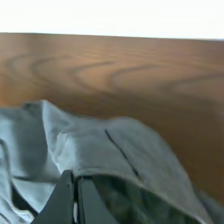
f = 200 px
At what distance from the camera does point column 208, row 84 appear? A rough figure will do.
About 36 cm.
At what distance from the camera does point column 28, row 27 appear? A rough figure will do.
About 50 cm.
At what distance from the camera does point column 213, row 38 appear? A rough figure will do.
About 39 cm.
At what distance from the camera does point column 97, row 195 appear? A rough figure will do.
About 7 cm.
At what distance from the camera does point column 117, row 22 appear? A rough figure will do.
About 40 cm.
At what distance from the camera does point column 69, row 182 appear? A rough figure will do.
About 8 cm.
